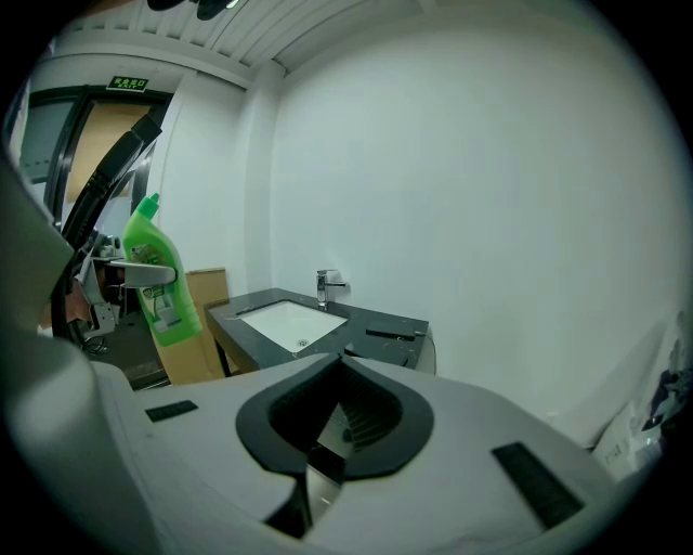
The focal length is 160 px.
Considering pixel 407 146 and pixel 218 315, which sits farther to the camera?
pixel 218 315

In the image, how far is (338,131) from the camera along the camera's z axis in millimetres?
669

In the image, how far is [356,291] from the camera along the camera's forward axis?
75.4 centimetres

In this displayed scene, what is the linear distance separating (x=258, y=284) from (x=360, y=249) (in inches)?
28.80

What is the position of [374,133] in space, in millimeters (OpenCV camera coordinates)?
(129, -620, 582)

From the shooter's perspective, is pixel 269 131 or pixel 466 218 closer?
pixel 466 218

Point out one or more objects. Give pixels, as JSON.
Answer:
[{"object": "green exit sign", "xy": [128, 84]}]

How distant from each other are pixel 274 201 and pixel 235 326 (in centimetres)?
82.7

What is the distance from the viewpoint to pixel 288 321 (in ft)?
2.048

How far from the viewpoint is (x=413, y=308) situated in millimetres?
619

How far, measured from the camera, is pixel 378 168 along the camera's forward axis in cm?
60.5

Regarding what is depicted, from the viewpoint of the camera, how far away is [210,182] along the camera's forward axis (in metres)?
0.897

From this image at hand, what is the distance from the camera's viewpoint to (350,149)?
65.4 cm

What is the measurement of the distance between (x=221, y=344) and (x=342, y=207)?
81.6 cm

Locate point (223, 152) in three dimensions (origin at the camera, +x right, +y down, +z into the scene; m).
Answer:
(-0.932, -0.945, 0.908)

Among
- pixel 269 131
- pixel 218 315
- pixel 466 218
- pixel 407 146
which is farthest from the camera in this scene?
pixel 269 131

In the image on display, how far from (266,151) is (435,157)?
3.523 feet

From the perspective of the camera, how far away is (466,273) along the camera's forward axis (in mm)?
495
